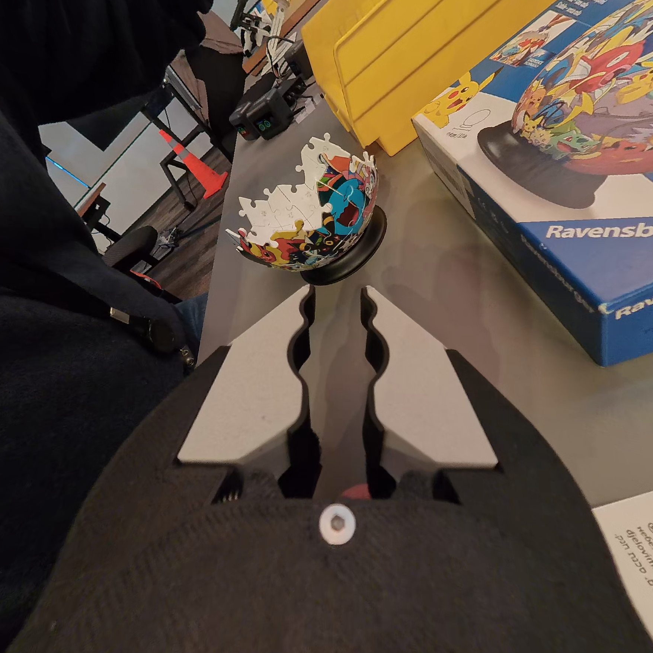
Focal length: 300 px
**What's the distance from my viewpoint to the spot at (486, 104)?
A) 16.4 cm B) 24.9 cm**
A

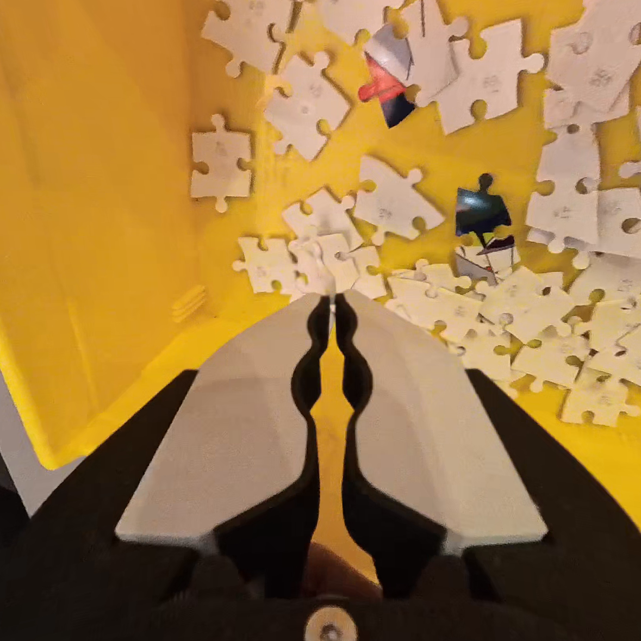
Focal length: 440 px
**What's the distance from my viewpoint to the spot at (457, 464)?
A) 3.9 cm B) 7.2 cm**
B

